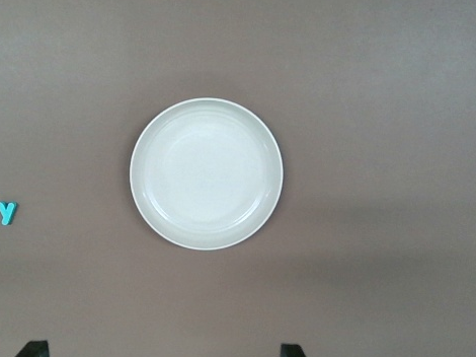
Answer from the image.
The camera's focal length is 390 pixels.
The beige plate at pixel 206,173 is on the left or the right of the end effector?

right

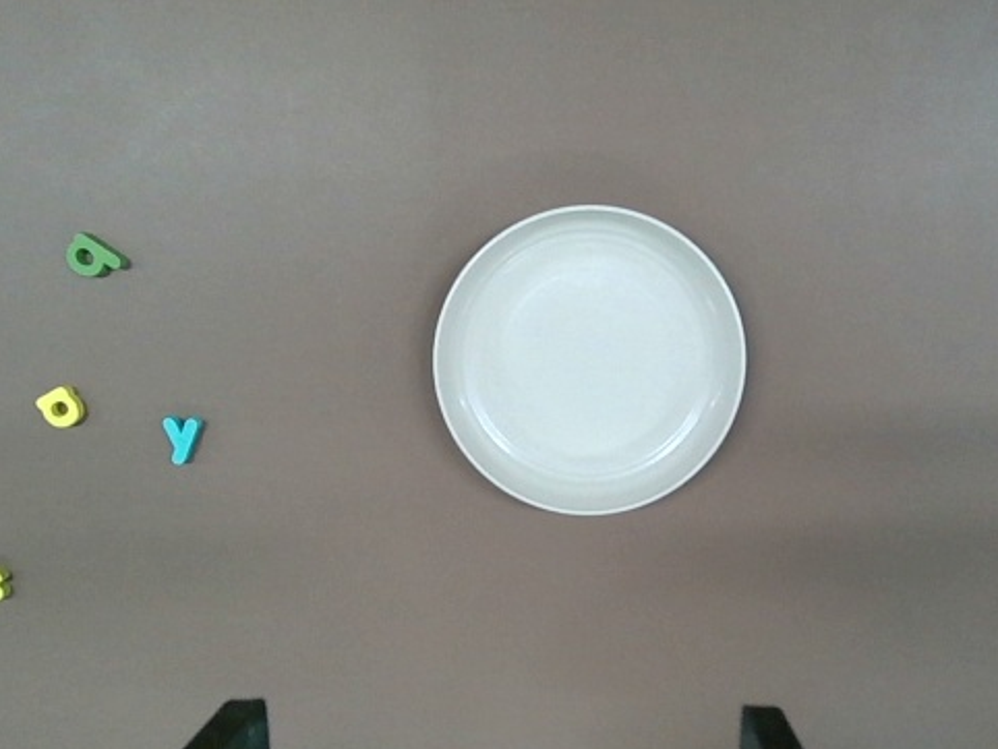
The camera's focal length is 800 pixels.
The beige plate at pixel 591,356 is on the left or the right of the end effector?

right

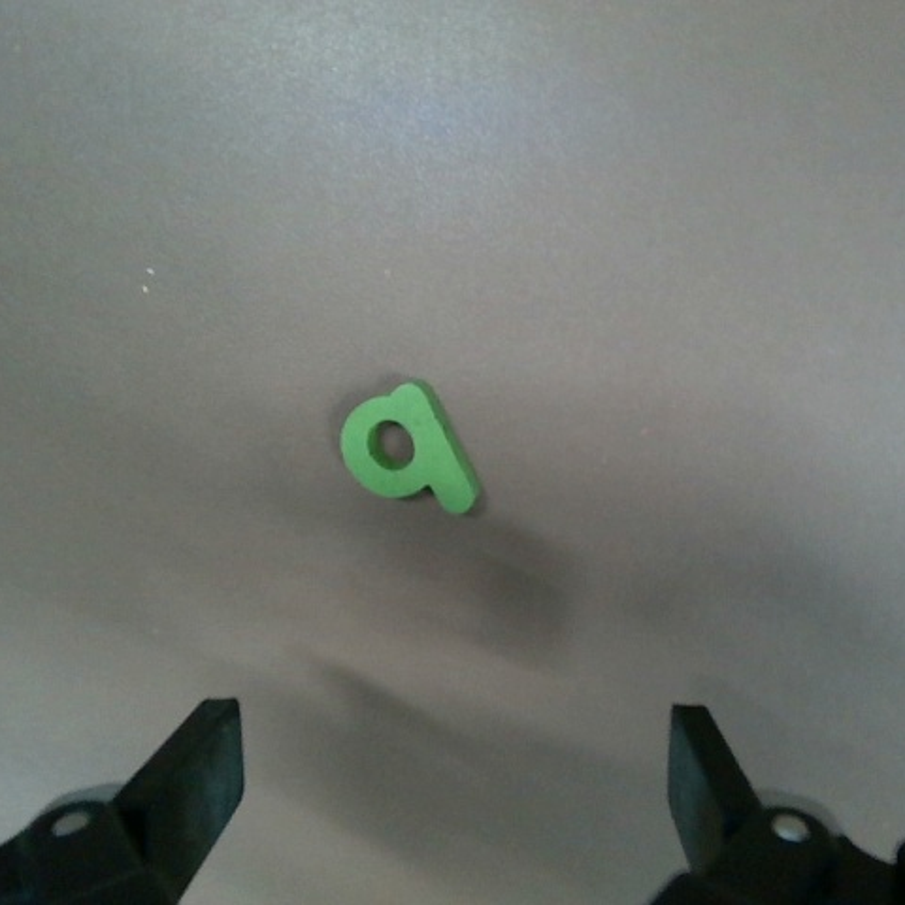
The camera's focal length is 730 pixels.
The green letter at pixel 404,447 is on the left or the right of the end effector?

left

